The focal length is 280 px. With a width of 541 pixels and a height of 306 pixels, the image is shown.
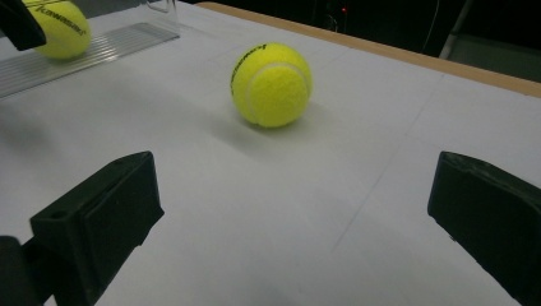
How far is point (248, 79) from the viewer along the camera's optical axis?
200 millimetres

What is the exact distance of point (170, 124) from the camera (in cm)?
23.9

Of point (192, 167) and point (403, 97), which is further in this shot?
point (403, 97)

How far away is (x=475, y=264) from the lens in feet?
0.492

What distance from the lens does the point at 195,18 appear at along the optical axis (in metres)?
0.460

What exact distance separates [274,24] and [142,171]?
1.435ft

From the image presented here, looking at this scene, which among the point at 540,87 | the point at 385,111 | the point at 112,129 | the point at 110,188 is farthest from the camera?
the point at 540,87

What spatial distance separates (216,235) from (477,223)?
0.125 m

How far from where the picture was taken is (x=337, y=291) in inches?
5.44

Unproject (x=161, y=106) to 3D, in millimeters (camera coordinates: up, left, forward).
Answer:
(43, 101, 259)

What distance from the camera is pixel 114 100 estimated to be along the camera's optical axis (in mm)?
265

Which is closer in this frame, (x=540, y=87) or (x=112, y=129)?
(x=112, y=129)

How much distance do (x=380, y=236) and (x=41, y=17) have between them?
0.363 metres

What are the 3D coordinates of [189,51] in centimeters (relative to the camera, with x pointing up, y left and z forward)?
(13.0, 10.4, 35.6)

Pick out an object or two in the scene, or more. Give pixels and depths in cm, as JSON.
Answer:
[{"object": "desk", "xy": [383, 160], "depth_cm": 21.0}, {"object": "loose tennis ball", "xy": [272, 84], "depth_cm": 19.6}]

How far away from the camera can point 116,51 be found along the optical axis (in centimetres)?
34.7

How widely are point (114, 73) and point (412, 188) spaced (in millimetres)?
316

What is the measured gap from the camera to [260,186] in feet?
0.616
